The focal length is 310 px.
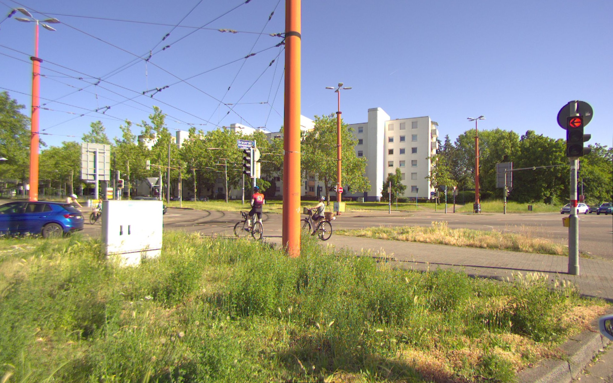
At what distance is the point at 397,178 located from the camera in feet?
236

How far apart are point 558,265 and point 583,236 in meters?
7.03

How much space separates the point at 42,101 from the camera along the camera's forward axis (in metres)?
18.8

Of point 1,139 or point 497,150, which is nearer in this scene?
point 1,139

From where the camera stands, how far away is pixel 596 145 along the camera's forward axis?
6821 cm

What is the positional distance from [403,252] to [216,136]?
50605mm

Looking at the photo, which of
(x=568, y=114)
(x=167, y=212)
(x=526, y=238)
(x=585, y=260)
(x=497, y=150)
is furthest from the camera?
(x=497, y=150)

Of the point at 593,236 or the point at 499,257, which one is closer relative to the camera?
the point at 499,257

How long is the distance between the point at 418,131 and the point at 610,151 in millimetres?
42456

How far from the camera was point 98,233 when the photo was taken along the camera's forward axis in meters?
6.62

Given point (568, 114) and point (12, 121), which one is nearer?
point (568, 114)

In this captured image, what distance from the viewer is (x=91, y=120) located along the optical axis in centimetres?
5518

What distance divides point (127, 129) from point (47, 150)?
32.8 m

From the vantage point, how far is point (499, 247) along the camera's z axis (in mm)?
9749

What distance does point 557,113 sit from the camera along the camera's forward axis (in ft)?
22.5

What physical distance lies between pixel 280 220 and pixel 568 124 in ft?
21.0

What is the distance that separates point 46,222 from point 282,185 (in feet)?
35.1

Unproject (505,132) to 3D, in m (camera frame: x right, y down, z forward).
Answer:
(47.69, -14.33, 76.10)

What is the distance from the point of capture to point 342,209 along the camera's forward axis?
35272mm

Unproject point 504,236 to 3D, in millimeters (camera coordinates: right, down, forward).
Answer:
(6315, 1337, 10144)

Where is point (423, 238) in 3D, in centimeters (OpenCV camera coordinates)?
(417, 155, 1143)

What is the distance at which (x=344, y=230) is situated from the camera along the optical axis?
544 inches

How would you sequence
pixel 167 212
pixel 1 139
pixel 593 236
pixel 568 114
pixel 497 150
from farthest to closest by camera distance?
pixel 497 150 > pixel 1 139 > pixel 167 212 > pixel 593 236 > pixel 568 114
